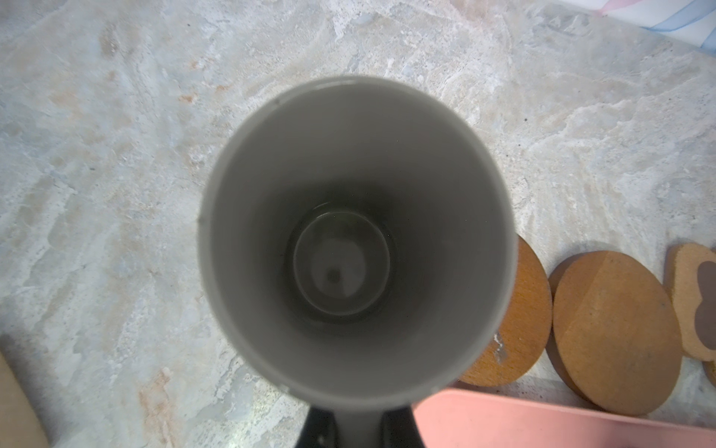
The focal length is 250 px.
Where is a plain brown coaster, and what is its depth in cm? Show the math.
Pixel: (515, 347)
Edge pixels: (492, 386), (542, 266)
Apparent size = sqrt((542 - 492)**2 + (386 - 266)**2) = 130 px
Real size ~ 8.8 cm
Depth = focal length * real size / apparent size = 250 * 8.8 / 130 = 16.9 cm
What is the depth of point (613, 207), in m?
0.219
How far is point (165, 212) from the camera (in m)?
0.174
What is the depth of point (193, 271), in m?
0.169
